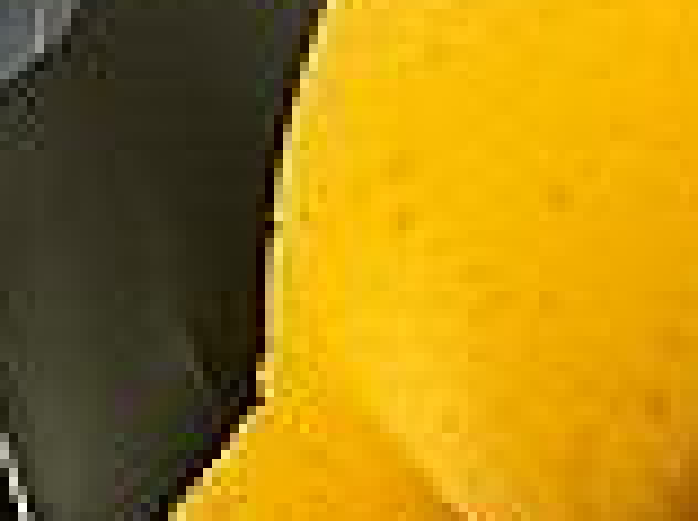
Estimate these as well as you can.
Point <92, 110> from point <4, 419>, distance in inches?
Answer:
8.3 in
Give me the depth of point <225, 225>. [inches]
Answer:
11.7 in
I'd like the distance from the camera to point <57, 181>. [inches]
Answer:
15.3 in
quick q: point <181, 234> farther from cam than point <75, 481>? (yes/no)
Answer:
No
